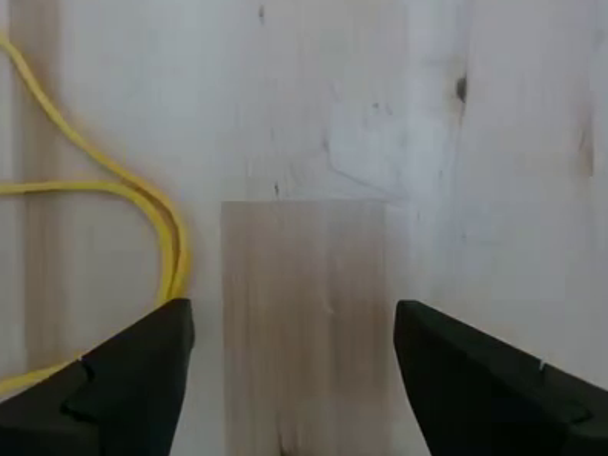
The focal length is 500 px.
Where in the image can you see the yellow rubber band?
(17, 186)

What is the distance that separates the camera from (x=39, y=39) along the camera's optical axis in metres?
0.098

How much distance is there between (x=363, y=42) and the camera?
0.112 metres

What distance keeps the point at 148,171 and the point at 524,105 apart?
0.283 feet

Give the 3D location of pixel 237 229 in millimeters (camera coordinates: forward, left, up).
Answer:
(108, 15, 0)

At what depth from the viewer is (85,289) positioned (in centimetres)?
10.3

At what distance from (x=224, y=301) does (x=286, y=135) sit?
0.039 m

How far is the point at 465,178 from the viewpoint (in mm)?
118

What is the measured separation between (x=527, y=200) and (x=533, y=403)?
67 millimetres

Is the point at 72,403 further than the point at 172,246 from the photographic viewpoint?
No

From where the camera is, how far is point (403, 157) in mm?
115

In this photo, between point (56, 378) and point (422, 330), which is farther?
point (422, 330)

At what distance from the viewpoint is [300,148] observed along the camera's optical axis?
0.362ft

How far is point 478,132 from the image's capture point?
0.118 metres

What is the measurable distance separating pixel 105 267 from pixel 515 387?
0.080 m

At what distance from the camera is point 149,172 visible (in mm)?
104

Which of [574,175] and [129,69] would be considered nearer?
[129,69]

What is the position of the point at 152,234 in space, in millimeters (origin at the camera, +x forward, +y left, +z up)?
(105, 33, -1)
